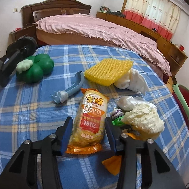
The distance from the camera to the snack packet at (90, 120) is 10.8 centimeters.
From the camera's viewpoint, the closer of point (75, 50) and the plaid tablecloth at (18, 116) is the plaid tablecloth at (18, 116).
Checking point (33, 63) against point (105, 143), the one with less depth is point (105, 143).
